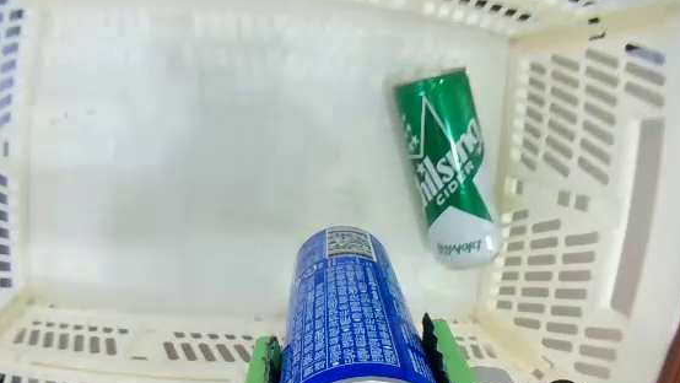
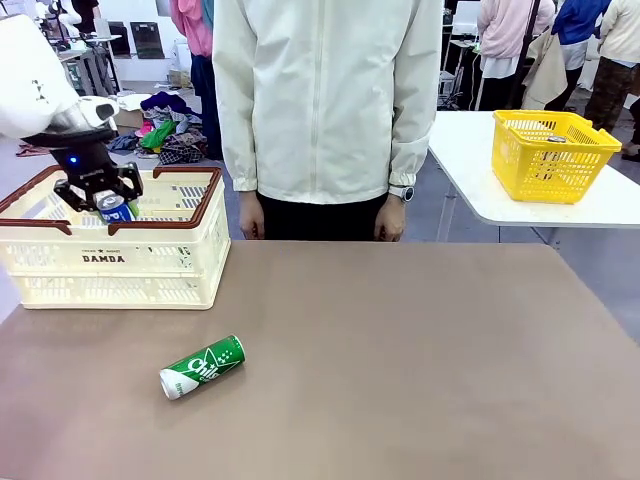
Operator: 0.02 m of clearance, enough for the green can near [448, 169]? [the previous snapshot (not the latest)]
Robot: no
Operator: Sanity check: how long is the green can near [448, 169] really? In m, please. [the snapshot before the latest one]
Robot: ~0.127 m
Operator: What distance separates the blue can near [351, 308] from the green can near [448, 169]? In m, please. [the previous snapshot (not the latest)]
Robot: ~0.161 m
